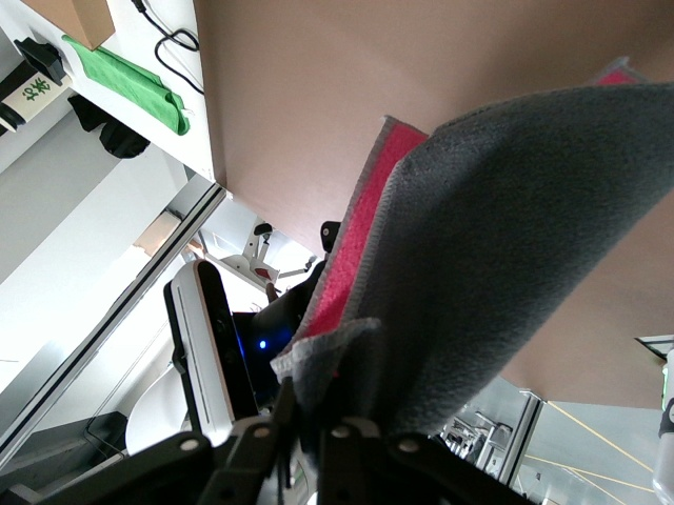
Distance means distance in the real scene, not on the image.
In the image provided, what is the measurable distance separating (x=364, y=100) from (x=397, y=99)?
0.188 ft

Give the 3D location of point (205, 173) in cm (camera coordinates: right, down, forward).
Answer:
(-39.4, -23.9, 119.7)

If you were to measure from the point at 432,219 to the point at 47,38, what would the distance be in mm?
1226

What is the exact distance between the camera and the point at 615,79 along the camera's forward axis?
194mm

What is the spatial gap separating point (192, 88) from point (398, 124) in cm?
76.7

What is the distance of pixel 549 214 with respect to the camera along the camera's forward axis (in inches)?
6.20

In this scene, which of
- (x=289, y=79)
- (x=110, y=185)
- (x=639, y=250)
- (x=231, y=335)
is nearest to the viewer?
(x=231, y=335)

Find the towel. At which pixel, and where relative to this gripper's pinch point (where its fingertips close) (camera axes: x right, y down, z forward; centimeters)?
[507, 241], offset (7.6, -6.5, -0.6)

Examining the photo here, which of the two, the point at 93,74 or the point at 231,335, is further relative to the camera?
the point at 93,74

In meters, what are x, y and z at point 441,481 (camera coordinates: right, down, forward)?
(0.024, 0.054, 0.095)

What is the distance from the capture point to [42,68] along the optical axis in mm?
1038

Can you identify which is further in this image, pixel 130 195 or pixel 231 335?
pixel 130 195

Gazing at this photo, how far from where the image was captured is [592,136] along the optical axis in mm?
157

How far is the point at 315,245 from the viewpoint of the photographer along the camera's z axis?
3.957 feet

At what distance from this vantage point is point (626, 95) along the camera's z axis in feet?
0.539

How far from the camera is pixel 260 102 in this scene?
29.32 inches

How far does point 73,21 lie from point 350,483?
93.7 cm

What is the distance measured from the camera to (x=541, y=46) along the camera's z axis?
0.401 meters
